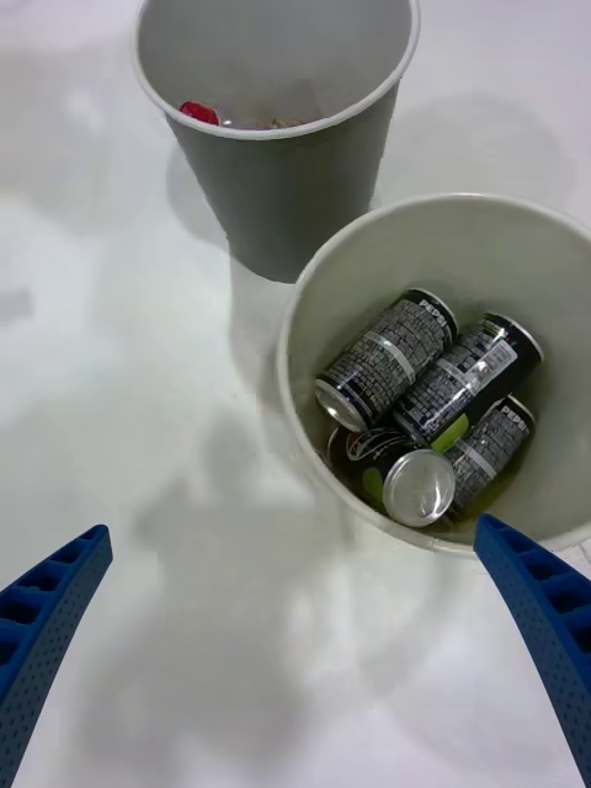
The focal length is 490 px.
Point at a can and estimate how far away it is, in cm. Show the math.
Position in the image: (403, 340)
Endpoints: (361, 333), (412, 383)
Size in the image = √((412 − 361)² + (383 − 333)²) = 71 px
Physical size ≈ 5.4 cm
Depth = focal length × physical size / size in the image = 490 × 5.4 / 71 = 37.3 cm
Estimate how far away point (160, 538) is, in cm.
45.7
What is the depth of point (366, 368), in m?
0.344
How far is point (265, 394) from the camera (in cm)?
49.3
